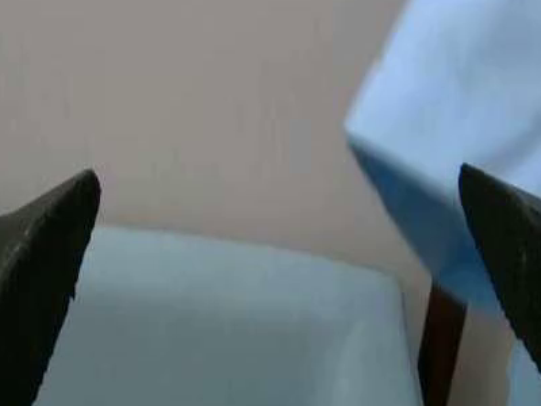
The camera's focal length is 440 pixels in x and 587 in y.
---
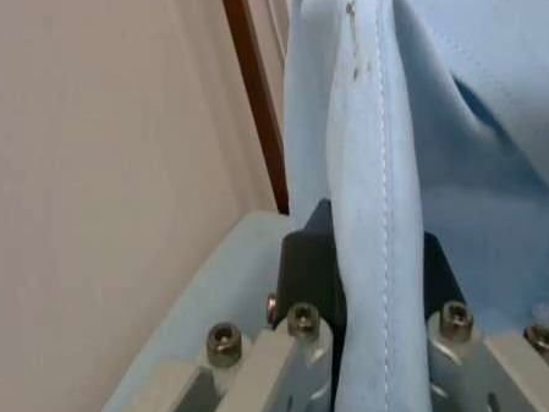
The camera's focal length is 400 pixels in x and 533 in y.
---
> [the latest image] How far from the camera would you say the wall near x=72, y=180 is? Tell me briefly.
About 553 mm from the camera.
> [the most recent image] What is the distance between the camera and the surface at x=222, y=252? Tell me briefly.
Roughly 708 mm.
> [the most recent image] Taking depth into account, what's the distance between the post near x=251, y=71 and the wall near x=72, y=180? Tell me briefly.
Approximately 346 mm.
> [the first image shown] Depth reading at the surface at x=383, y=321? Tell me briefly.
It's 633 mm away.
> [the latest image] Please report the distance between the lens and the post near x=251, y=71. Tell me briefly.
Depth: 758 mm.
